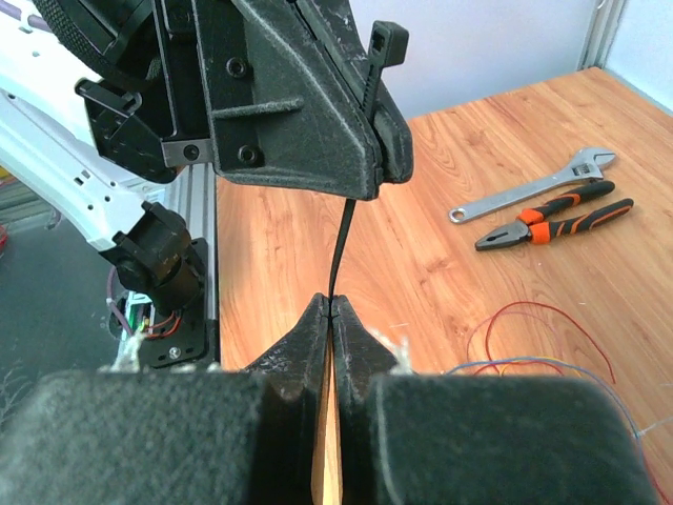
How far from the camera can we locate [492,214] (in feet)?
1.800

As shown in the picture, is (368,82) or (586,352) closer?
(368,82)

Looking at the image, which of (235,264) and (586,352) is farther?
(235,264)

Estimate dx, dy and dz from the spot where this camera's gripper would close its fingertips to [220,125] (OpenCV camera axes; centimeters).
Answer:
(-3.2, -6.2, -0.9)

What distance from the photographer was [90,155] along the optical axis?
1.337 feet

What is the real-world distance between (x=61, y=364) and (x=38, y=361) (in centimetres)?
3.8

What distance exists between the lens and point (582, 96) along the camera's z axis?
67.6 cm

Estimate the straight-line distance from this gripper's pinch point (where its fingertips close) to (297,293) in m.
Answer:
0.379

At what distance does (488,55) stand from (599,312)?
1.618ft

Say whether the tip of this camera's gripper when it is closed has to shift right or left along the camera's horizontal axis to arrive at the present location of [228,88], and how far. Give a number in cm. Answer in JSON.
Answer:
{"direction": "left", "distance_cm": 2.8}

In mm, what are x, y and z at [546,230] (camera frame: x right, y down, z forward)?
(257, -23, 491)

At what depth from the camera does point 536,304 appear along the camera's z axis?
453mm

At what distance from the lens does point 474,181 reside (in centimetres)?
59.4

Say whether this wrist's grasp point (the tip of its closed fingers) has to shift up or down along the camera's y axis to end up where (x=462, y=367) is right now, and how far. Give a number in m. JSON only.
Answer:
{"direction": "down", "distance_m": 0.103}

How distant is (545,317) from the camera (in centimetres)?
44.2

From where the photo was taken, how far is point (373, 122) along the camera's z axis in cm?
9.9

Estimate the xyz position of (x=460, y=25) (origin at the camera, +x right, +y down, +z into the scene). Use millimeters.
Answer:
(208, -367, 665)

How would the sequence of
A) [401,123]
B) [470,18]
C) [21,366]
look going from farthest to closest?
[470,18]
[21,366]
[401,123]

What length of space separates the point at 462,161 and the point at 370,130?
57.4 centimetres

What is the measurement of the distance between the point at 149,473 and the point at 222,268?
0.565 meters

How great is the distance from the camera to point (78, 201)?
1.318ft

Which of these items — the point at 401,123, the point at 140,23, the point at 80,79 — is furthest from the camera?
the point at 80,79

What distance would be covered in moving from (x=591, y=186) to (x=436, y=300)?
253 millimetres

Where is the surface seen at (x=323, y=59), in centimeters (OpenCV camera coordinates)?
(-0.3, -4.9, 10.6)

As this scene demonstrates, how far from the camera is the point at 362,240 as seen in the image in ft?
1.842

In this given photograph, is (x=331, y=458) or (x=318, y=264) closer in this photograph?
(x=331, y=458)

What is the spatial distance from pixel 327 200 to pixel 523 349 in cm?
34.1
